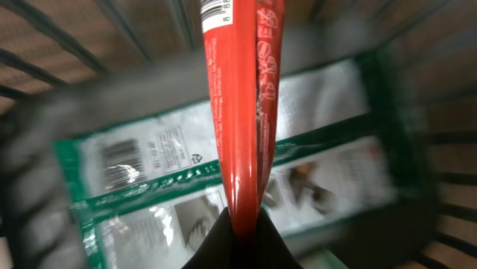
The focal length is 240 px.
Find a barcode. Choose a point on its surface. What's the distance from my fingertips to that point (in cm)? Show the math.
Where the fingertips would meet: pixel (238, 220), depth ≈ 9.5 cm
Barcode: pixel (123, 167), depth ≈ 19.4 cm
Ahead = object depth − fingertip depth = 19.4 − 9.5 = 9.9 cm
Right of the fingertips ≈ -9.3 cm
Down from the fingertips ≈ -0.8 cm
Straight-line distance = √(ahead² + right² + down²) = √(9.9² + (-9.3)² + (-0.8)²) = 13.6 cm
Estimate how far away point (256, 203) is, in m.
0.07
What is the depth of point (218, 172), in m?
0.20
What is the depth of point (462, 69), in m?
0.17
